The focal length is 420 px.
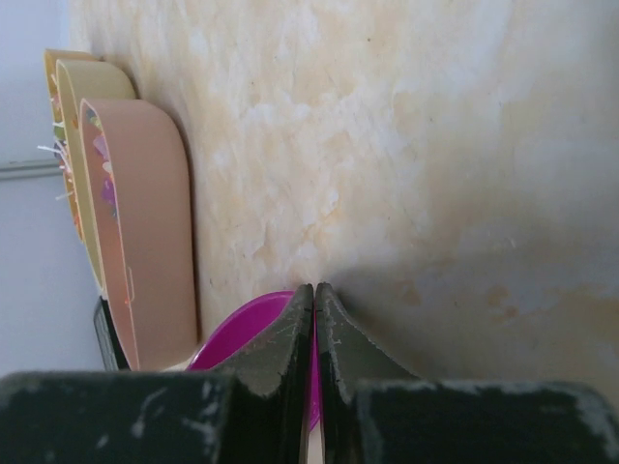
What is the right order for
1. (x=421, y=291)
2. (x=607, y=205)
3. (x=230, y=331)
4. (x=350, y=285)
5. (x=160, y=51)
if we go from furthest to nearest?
(x=160, y=51)
(x=230, y=331)
(x=350, y=285)
(x=421, y=291)
(x=607, y=205)

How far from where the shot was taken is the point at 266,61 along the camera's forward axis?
6.23 inches

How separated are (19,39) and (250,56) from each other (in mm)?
591

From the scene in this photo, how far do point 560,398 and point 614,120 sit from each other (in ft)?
0.191

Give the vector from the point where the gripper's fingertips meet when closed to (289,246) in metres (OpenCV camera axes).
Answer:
(-0.010, -0.016, 0.020)

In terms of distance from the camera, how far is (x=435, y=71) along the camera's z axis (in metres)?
0.096

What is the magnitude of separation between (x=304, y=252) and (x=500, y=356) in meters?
0.083

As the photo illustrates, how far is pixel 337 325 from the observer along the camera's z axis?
104mm

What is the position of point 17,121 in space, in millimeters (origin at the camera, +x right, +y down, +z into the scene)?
(-519, -198, 761)

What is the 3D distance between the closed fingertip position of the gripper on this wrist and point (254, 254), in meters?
0.058

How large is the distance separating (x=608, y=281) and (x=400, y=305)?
56 millimetres

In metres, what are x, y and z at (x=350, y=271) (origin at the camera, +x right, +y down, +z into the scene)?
(0.014, 0.013, 0.138)

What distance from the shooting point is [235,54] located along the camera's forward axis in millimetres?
178

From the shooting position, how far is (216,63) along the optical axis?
0.196 m

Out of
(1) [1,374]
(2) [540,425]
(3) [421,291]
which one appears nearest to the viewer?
(2) [540,425]

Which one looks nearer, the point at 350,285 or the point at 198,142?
the point at 350,285

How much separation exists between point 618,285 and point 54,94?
51.2 centimetres

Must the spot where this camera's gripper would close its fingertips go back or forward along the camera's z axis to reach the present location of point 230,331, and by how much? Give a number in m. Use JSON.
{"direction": "forward", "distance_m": 0.049}

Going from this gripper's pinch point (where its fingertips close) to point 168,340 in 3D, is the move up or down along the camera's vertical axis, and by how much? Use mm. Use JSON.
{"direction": "down", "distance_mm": 51}

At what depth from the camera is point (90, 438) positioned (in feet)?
0.101

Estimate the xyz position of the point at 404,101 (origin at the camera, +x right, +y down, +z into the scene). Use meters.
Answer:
(0.024, -0.033, 0.106)

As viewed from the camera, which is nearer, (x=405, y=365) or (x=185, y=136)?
(x=405, y=365)

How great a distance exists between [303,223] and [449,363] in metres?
0.073

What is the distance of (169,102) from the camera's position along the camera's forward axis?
26.3cm

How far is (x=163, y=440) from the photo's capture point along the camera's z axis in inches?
1.20

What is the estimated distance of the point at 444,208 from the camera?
10.1 cm

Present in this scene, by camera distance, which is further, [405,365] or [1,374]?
[1,374]
